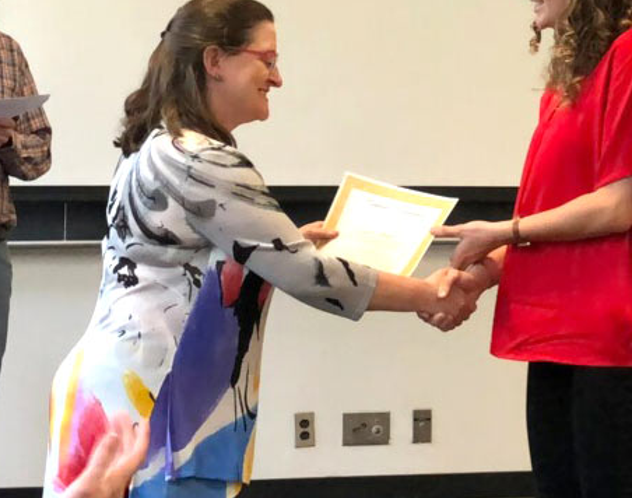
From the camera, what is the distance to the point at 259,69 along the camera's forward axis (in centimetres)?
173

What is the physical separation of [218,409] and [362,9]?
199 centimetres

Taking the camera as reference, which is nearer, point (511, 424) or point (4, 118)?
point (4, 118)

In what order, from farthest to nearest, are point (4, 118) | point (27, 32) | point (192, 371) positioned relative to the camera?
point (27, 32) → point (4, 118) → point (192, 371)

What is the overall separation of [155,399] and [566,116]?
83 cm

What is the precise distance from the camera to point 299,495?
3498 millimetres

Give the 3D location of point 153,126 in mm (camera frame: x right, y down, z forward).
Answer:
(-269, -202, 1690)

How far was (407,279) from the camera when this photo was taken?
184cm

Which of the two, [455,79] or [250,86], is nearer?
[250,86]

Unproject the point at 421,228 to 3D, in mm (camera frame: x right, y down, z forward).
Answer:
(193, -38, 1913)

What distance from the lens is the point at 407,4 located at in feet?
11.1

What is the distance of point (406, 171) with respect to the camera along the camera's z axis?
3.43 m

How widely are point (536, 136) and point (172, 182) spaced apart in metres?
0.68

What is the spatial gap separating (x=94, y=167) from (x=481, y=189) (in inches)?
49.9

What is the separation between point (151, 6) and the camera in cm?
320

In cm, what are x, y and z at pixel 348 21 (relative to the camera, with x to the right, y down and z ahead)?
(11, -74, 333)

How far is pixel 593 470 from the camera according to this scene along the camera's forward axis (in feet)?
5.64

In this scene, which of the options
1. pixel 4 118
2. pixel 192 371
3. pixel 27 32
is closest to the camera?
pixel 192 371

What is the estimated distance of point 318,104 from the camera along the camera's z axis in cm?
335

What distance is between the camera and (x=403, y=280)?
183cm

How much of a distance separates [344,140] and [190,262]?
1.79m

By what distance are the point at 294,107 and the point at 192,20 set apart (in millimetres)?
1641
